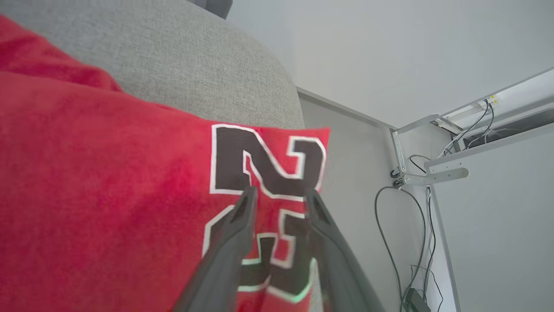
camera to the spot at column 69, row 139 distance pls
=> The depth is 121mm.
camera to the spot at column 515, row 187 distance pls
=> The depth is 643mm.
camera to the spot at column 206, row 44 distance pls
=> The depth is 229mm.
camera to the metal bracket at column 433, row 175 distance pls
=> The depth is 862mm.
camera to the spot at column 367, row 180 distance pls
=> The depth is 847mm.
camera to the spot at column 390, row 20 distance pls
=> The depth is 512mm.
What's the depth of the spot at column 424, row 129 in this frame?
=> It's roughly 1170mm from the lens.
how far away is the spot at column 354, row 99 from the metal bracket at column 433, row 175
=> ~459mm
